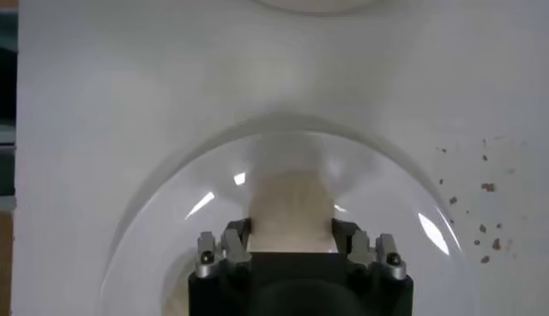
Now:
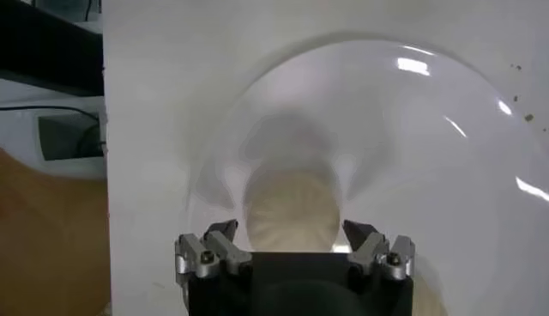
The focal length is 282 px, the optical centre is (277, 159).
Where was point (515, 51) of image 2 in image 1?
[439, 135]
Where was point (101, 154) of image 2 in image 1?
hidden
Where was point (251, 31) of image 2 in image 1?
[180, 111]
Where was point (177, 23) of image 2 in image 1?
[103, 101]
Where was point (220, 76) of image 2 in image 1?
[145, 158]
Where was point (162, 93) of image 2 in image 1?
[83, 175]
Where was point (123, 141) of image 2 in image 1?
[37, 226]
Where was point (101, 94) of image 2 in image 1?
hidden
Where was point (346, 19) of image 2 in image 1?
[277, 101]
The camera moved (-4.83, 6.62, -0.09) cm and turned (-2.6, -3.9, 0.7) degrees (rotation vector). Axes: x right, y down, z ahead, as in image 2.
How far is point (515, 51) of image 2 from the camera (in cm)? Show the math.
In image 1: (439, 135)
Lens distortion: small
Corrected for the turn = (439, 135) rotated by (2.6, 3.9, -0.7) degrees = (466, 119)
Shift in y = 119 − 51 = 68 px
Pixels from centre = 119 − 159 = -40 px
Depth = (focal length × move down − pixels from centre × move ahead) ÷ shift = (282 × 6.62 − (-40) × (-0.09)) ÷ 68 = (1866.84 − 3.6) ÷ 68 = 1863.24 ÷ 68 = 27.4 cm
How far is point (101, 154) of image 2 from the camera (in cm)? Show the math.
In image 1: hidden, so can't triangulate
Depth ≈ 78.6 cm
